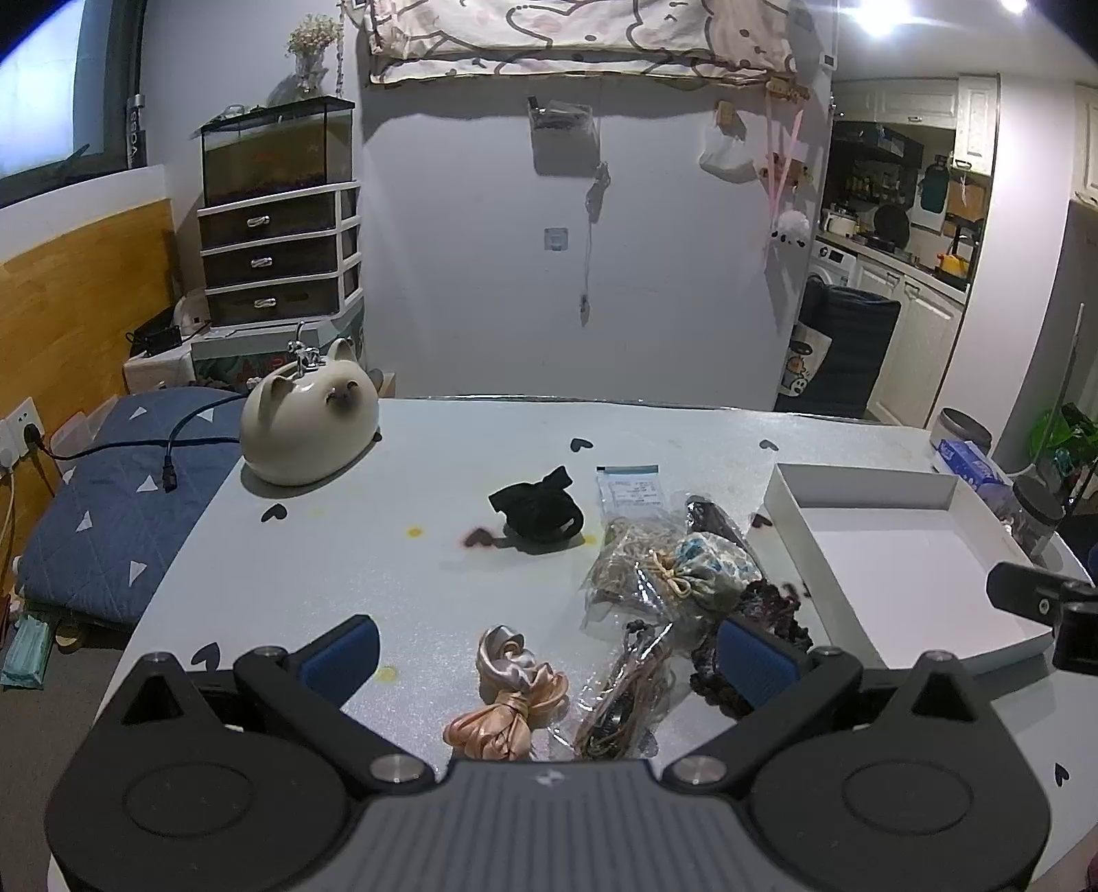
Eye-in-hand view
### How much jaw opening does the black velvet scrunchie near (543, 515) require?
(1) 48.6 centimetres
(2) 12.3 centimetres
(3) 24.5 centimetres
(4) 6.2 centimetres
4

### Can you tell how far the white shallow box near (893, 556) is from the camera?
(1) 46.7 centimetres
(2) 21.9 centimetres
1

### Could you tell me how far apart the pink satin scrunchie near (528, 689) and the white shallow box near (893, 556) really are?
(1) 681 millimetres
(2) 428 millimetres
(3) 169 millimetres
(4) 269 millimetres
2

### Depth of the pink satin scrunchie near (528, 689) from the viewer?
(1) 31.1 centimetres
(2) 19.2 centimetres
1

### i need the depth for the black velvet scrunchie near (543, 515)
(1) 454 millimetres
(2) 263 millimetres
1

